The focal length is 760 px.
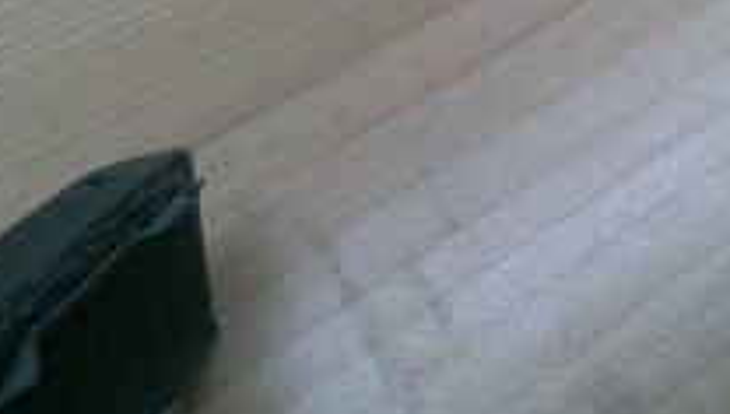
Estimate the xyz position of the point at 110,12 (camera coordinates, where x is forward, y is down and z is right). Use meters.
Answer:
(0.125, -0.031, -0.039)

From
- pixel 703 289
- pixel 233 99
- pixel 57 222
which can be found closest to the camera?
pixel 57 222

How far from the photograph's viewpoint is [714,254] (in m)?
0.10

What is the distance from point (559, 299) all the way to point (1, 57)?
9.1 centimetres

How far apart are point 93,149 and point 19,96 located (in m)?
0.02

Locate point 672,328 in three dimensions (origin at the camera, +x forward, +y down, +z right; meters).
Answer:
(0.093, 0.016, 0.039)

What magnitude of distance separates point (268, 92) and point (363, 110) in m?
0.01

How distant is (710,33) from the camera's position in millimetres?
107

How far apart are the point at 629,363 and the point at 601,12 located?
0.05 metres

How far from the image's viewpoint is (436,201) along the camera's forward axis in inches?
4.11

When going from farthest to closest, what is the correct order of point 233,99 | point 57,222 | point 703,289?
point 233,99
point 703,289
point 57,222

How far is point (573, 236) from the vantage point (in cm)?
9.9

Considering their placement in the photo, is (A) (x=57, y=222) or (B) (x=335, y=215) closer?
(A) (x=57, y=222)

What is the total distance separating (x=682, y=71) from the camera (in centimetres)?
10.5

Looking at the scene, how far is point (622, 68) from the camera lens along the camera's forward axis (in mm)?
107

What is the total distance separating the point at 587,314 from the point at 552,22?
0.04m

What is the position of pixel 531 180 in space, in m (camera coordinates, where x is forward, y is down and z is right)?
(0.103, -0.004, 0.023)

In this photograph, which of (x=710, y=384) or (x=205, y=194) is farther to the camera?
(x=205, y=194)

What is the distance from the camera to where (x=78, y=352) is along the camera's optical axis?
69 mm

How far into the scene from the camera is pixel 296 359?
100 mm

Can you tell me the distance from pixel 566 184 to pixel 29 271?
65 millimetres

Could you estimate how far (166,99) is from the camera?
0.12m

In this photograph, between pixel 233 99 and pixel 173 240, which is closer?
pixel 173 240
